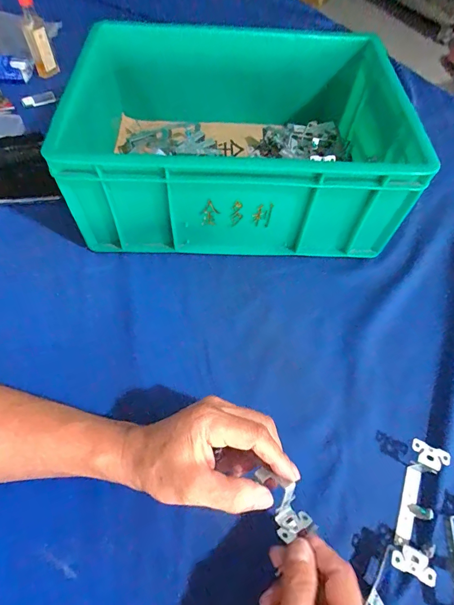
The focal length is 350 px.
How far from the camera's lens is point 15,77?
617 millimetres

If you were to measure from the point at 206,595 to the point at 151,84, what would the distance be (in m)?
0.648

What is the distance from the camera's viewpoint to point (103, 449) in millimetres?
284

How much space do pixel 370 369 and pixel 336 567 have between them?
0.195 m

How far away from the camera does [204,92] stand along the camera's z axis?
59.0 centimetres

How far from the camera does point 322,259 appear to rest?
46.7 cm

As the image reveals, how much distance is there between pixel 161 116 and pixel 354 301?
46.4cm

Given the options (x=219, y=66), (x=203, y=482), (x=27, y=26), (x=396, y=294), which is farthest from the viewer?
(x=27, y=26)

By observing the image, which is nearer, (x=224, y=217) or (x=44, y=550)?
(x=44, y=550)

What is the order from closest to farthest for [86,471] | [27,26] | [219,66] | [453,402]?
[86,471], [453,402], [219,66], [27,26]

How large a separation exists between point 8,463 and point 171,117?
1.907 ft

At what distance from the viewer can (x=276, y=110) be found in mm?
626

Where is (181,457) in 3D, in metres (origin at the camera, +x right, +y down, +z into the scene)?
(-0.034, 0.116, 0.263)

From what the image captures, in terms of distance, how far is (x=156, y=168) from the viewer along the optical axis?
34.9cm

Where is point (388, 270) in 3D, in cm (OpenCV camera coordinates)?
(21.1, -4.2, 46.2)

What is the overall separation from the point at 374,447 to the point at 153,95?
23.35 inches

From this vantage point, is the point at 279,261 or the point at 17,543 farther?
the point at 279,261

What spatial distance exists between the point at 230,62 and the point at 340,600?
63.3 cm

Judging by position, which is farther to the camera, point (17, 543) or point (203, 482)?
point (17, 543)

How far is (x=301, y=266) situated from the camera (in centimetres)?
45.6

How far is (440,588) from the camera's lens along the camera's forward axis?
0.288m

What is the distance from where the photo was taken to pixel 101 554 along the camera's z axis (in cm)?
31.4

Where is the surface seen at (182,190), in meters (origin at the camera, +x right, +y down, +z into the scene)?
(-0.047, -0.119, 0.375)
